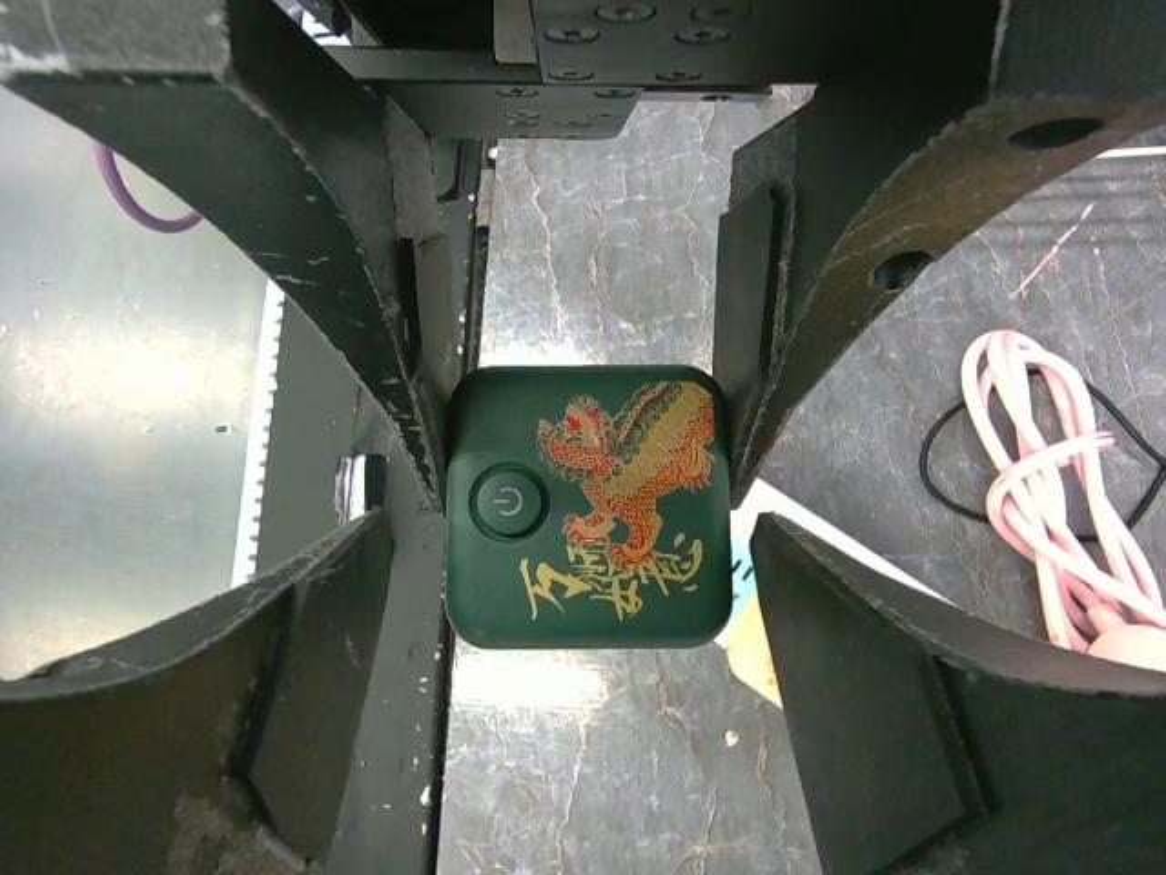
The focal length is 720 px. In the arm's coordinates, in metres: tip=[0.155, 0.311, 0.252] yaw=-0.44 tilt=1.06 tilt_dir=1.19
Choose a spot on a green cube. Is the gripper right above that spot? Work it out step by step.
Green cube: at (589, 493)
Spot straight below the gripper: (570, 538)
Offset right in the image ≈ 0.005 m
Offset up in the image ≈ 0.008 m
Image right, in the arm's axes = (cos(yaw), sin(yaw)) = (cos(-0.44), sin(-0.44)) = (0.905, -0.426)
Image up, in the arm's axes = (-sin(yaw), cos(yaw)) = (0.426, 0.905)
Move = offset right × image right + offset up × image up = 0.005 × (0.905, -0.426) + 0.008 × (0.426, 0.905) = (0.008, 0.005) m
Target = tip + move = (0.155, 0.311) + (0.008, 0.005) = (0.163, 0.316) m
Distance to move = √(0.008² + 0.005²) = 0.009 m
Lined up (within 0.02 m)? 0.009 < 0.02, so yes
